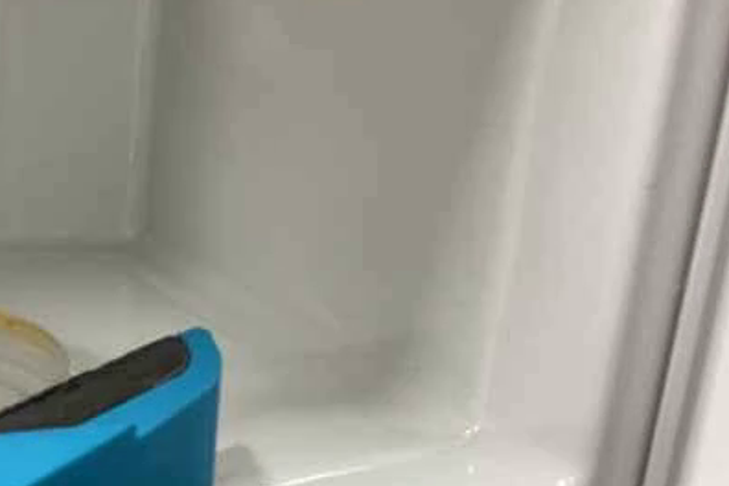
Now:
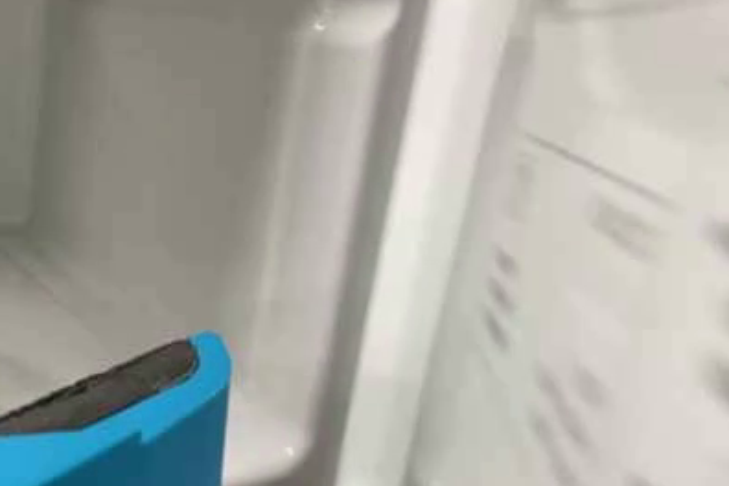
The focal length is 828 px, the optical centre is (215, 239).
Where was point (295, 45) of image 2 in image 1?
out of view
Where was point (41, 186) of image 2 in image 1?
[157, 191]
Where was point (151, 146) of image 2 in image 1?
[310, 127]
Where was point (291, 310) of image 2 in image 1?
[546, 308]
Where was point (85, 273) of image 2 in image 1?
[222, 283]
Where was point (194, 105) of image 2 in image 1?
[372, 71]
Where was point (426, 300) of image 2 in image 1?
out of view
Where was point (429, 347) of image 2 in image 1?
out of view
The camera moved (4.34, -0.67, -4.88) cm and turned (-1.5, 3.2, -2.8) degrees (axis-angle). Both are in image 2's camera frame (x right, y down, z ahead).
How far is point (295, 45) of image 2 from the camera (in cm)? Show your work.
In image 1: out of view, so can't triangulate
Depth by eye ≈ 24.6 cm
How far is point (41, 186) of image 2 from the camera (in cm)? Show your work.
In image 1: (157, 191)
Lens distortion: small
Without the rotation = (157, 191) rotated by (1.5, -3.2, 2.8) degrees = (113, 165)
Shift in x = 113 - 41 = 72 px
Pixels from centre = 113 - 215 = -102 px
Depth = (focal length × move right - pixels from centre × move ahead) / shift = (828 × 4.34 - (-102) × (-4.88)) / 72 = (3593.52 - 497.76) / 72 = 3095.76 / 72 = 43.0 cm
